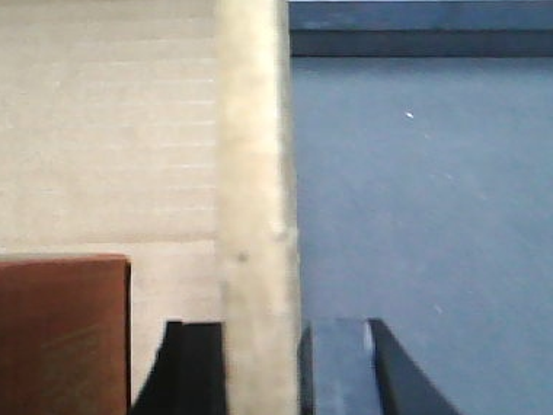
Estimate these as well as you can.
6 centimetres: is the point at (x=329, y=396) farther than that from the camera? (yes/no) Yes
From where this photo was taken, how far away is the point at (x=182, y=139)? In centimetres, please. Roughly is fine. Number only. 28
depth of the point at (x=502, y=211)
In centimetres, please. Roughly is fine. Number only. 64
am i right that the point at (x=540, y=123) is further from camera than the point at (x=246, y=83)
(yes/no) Yes
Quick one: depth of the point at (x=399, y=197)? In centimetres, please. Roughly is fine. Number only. 64
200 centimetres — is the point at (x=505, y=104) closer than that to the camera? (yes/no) Yes
